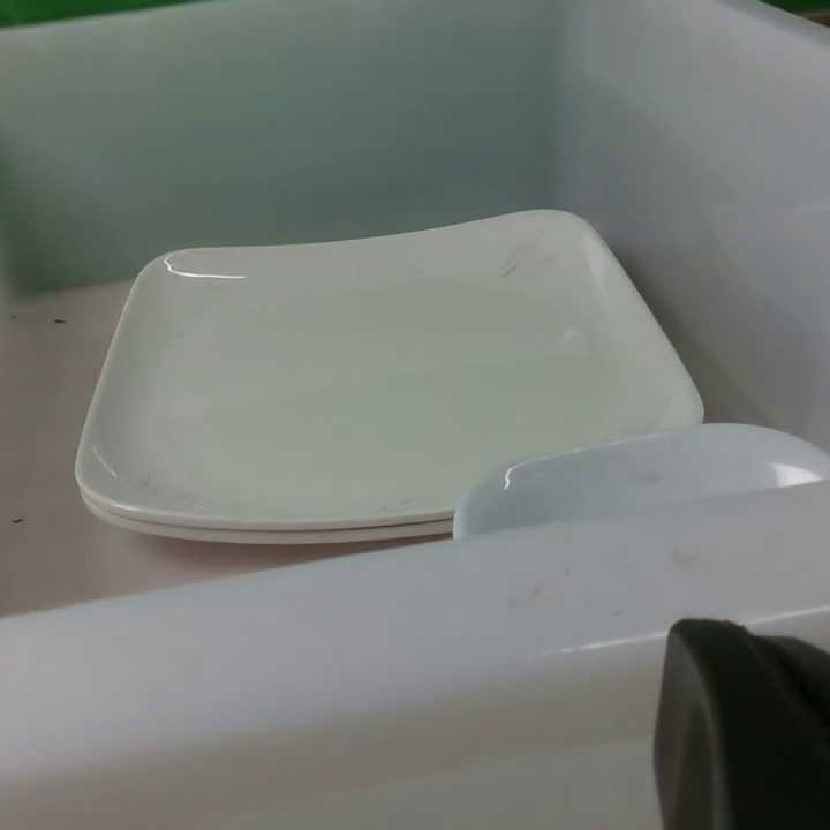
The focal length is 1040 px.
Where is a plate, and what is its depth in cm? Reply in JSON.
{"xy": [375, 368], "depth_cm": 46.7}
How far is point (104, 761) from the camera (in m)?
0.14
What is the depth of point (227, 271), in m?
0.55
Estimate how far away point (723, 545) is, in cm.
16.3
